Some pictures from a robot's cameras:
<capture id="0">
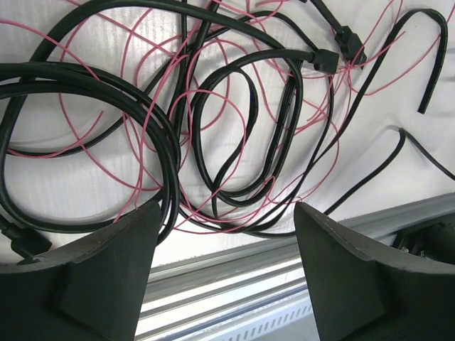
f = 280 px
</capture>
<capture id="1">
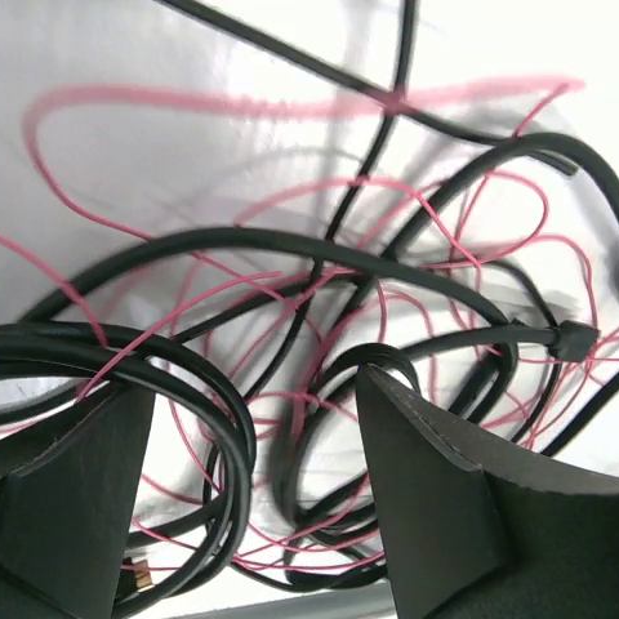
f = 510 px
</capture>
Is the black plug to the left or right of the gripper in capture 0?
right

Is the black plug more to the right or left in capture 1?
right

